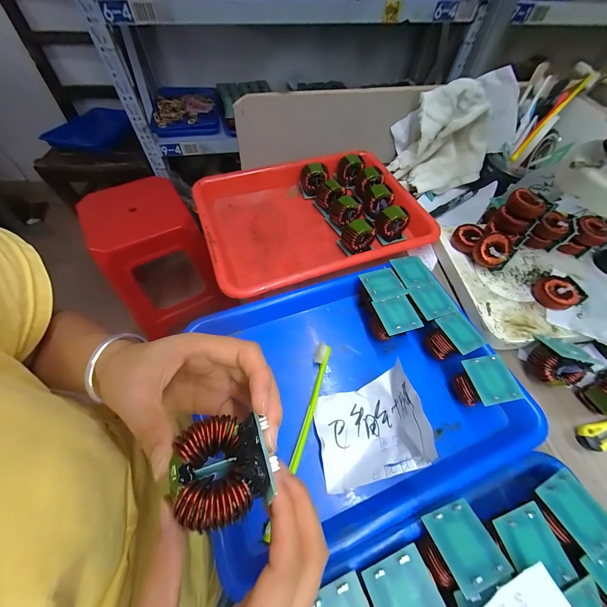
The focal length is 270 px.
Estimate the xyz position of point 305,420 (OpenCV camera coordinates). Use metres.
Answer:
(0.002, 0.123, 0.281)

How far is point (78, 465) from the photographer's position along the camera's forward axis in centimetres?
16.9

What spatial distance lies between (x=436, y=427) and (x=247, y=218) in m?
0.402

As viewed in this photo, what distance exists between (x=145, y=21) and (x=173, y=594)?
1.198m

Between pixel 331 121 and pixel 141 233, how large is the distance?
0.610 meters

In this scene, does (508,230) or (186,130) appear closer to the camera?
(508,230)

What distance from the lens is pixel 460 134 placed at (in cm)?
48.7

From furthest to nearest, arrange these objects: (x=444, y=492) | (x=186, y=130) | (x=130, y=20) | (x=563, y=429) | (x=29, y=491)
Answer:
(x=186, y=130) → (x=130, y=20) → (x=563, y=429) → (x=444, y=492) → (x=29, y=491)

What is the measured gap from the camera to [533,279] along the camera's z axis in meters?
0.375

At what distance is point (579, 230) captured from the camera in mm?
379

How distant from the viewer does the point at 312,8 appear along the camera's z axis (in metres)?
0.795

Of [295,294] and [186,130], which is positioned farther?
[186,130]

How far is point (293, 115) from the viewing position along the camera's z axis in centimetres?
47.0

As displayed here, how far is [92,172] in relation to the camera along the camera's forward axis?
3.586ft

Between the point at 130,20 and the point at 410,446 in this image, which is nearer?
the point at 410,446

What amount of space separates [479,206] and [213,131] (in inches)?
40.38

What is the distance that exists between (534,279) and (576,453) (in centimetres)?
21.5

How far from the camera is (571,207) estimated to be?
49.5 centimetres

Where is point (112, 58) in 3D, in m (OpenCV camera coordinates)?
(-0.583, -0.745, 0.814)

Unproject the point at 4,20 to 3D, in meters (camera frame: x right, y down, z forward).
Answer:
(-1.179, -1.115, 1.054)

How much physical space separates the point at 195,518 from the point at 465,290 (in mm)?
385

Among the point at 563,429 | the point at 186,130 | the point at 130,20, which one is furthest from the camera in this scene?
the point at 186,130

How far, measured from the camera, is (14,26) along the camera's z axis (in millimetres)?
1076
